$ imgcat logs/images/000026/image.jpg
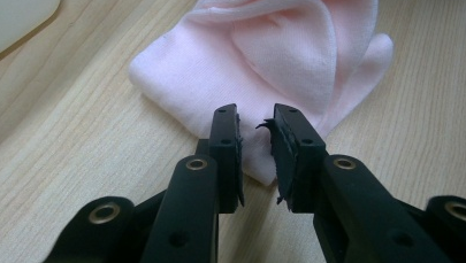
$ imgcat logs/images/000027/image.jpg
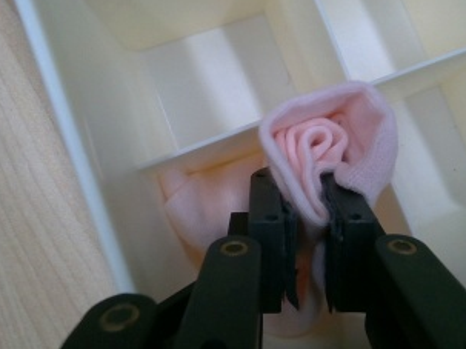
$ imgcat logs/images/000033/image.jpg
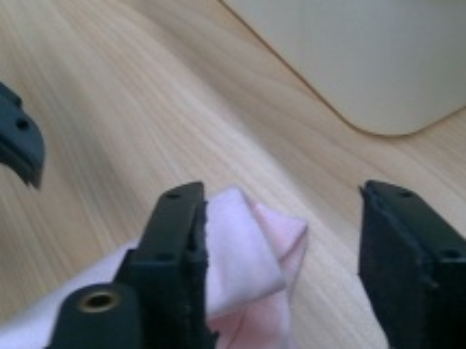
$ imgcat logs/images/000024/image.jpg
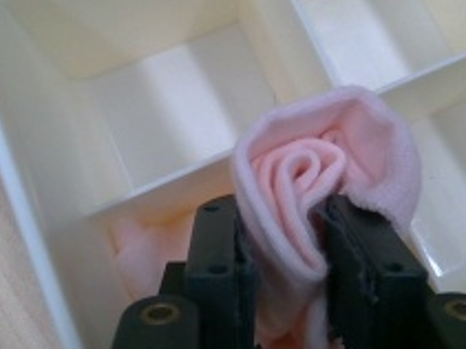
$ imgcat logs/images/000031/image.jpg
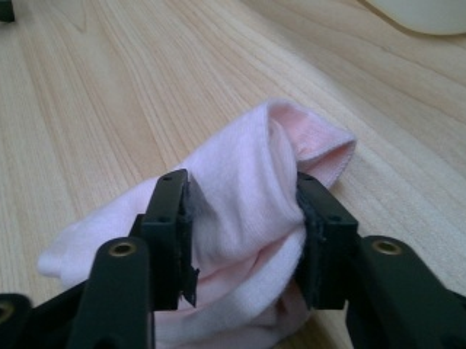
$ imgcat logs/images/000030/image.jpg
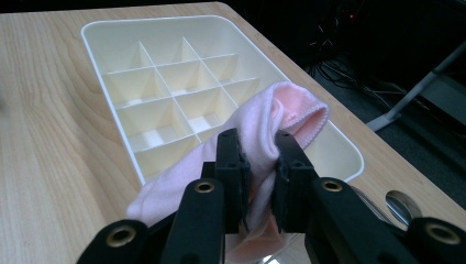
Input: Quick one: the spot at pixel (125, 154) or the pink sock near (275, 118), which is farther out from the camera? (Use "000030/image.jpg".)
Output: The spot at pixel (125, 154) is more distant.
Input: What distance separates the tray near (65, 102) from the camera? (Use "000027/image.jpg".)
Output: 6.1 centimeters, roughly.
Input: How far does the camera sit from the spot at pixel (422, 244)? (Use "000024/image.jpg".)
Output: Roughly 15.1 centimeters.
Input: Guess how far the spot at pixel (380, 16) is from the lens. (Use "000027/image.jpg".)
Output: 14.5 centimeters, roughly.
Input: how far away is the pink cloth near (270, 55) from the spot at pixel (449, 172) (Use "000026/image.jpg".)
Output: Approximately 10.1 centimeters.
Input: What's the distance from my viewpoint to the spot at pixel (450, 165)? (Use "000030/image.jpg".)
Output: 124.4 centimeters.
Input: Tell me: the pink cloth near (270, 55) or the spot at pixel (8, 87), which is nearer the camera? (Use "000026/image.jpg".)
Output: The pink cloth near (270, 55) is closer to the camera.
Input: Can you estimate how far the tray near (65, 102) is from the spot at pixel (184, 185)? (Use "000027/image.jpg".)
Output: It comes to 4.5 centimeters.
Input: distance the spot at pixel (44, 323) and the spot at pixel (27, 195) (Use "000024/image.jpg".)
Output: I get 8.4 centimeters.
